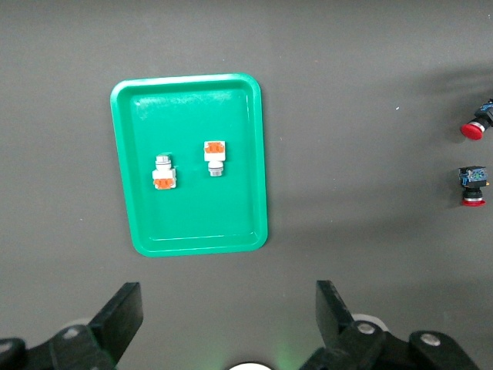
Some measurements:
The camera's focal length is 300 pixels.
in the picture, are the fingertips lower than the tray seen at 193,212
Yes.
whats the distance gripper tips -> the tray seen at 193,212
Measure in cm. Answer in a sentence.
The gap from the gripper tips to the tray seen at 193,212 is around 44.3 cm.
